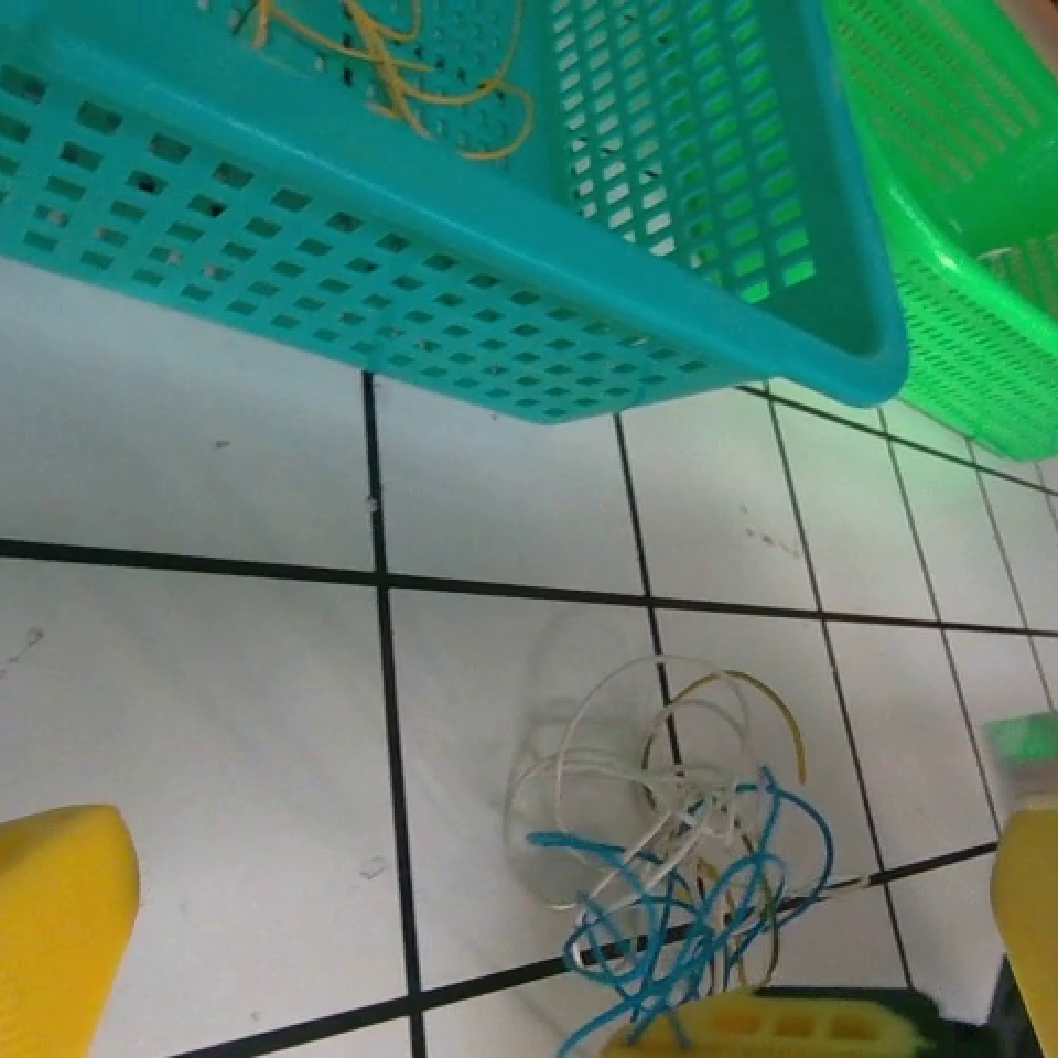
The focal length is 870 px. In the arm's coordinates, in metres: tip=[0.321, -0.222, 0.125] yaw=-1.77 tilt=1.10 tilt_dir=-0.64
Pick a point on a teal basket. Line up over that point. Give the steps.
Teal basket: at (256, 208)
Spot straight below the gripper: (185, 909)
Gap right in the picture ≈ -0.034 m (measured in the arm's xy plane; from this camera angle, the point appears right of the landing spot)
Gap up in the picture ≈ 0.113 m
Picture right, in the arm's axes = (cos(yaw), sin(yaw)) = (cos(-1.77), sin(-1.77)) = (-0.198, -0.980)
Picture up, in the arm's axes = (-sin(yaw), cos(yaw)) = (0.980, -0.198)
Move = gap right · picture right + gap up · picture up = -0.034 · (-0.198, -0.980) + 0.113 · (0.980, -0.198) = (0.117, 0.011) m
Target = tip + move = (0.321, -0.222) + (0.117, 0.011) = (0.438, -0.211) m
Distance to move = √(0.117² + 0.011²) = 0.118 m
Lined up before moving (within 0.02 m)? 0.118 ≥ 0.02, so no
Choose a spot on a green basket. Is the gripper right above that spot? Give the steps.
Green basket: at (1050, 351)
Spot straight below the gripper: (185, 909)
Gap right in the picture ≈ 0.276 m
Gap up in the picture ≈ 0.223 m
Picture right, in the arm's axes = (cos(yaw), sin(yaw)) = (cos(-1.77), sin(-1.77)) = (-0.198, -0.980)
Picture up, in the arm's axes = (-sin(yaw), cos(yaw)) = (0.980, -0.198)
Move = gap right · picture right + gap up · picture up = 0.276 · (-0.198, -0.980) + 0.223 · (0.980, -0.198) = (0.164, -0.315) m
Target = tip + move = (0.321, -0.222) + (0.164, -0.315) = (0.485, -0.537) m
Distance to move = √(0.164² + (-0.315)²) = 0.355 m
Lined up (within 0.02 m)? 0.355 ≥ 0.02, so no
